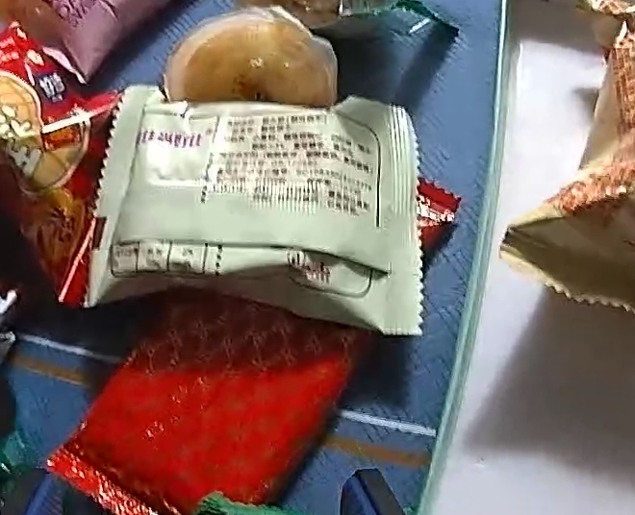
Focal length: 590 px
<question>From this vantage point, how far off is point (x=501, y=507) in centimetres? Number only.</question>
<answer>13.4</answer>
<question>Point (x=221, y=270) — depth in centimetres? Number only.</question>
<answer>13.6</answer>
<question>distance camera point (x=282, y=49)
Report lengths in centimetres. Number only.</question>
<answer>15.3</answer>
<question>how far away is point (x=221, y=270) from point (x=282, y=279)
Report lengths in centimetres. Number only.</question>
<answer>1.4</answer>
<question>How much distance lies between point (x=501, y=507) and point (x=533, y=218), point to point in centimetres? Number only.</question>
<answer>7.0</answer>
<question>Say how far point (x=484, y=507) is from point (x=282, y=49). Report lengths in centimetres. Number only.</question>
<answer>12.9</answer>
